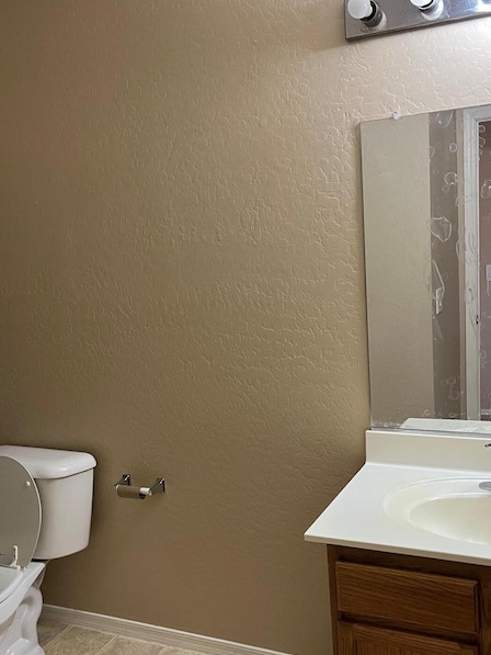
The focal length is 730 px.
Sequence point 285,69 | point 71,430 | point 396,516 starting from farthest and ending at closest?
point 71,430 → point 285,69 → point 396,516

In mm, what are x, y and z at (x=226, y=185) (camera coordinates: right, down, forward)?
(-61, -450, 2339)

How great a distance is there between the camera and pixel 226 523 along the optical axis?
2506 millimetres

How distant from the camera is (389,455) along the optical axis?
7.14 ft

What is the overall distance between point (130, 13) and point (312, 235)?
0.96 meters

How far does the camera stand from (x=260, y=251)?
2.31 m

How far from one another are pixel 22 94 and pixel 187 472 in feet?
4.84

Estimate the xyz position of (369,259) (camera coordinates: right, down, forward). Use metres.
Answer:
(0.37, -0.20, 2.15)

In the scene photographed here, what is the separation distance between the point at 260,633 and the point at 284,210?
1.45 metres

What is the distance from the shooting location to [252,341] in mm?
2366

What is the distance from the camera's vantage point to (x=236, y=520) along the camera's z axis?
2.49m

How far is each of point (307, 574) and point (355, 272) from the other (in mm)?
1011

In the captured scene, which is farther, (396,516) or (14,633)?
(14,633)

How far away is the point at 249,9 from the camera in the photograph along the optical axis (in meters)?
2.23

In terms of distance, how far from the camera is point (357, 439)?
2248 mm

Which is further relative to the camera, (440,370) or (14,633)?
(14,633)

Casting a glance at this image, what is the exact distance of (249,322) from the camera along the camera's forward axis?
7.75 feet

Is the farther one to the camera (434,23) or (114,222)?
(114,222)

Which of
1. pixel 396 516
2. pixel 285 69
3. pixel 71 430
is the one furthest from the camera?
pixel 71 430

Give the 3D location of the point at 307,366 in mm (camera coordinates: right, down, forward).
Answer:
(195, 125, 2292)

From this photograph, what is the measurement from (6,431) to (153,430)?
70 centimetres

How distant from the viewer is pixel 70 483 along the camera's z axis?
2606 millimetres

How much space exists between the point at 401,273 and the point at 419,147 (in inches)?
13.9
